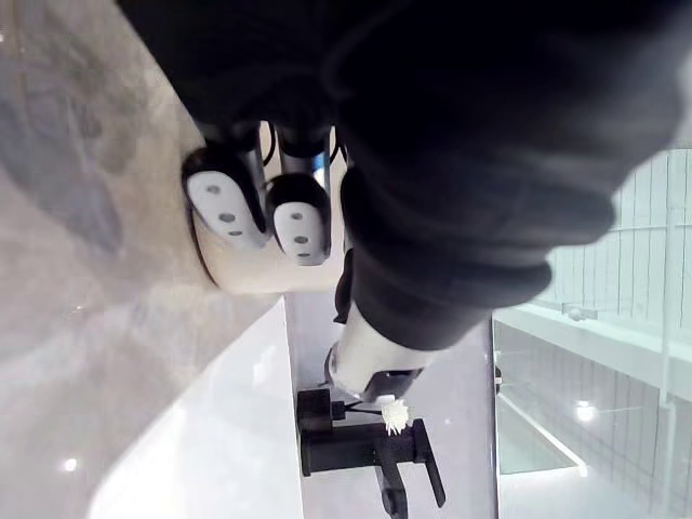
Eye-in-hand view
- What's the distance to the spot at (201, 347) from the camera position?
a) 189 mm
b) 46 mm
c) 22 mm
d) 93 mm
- a)
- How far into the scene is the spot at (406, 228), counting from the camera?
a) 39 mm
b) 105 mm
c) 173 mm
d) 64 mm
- d)
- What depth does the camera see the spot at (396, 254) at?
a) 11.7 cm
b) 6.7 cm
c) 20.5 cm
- b)
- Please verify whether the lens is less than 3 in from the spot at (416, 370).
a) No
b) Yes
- a)
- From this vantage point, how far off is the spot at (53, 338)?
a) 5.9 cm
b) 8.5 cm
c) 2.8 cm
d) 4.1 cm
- b)
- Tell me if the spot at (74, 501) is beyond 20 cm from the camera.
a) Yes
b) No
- b)
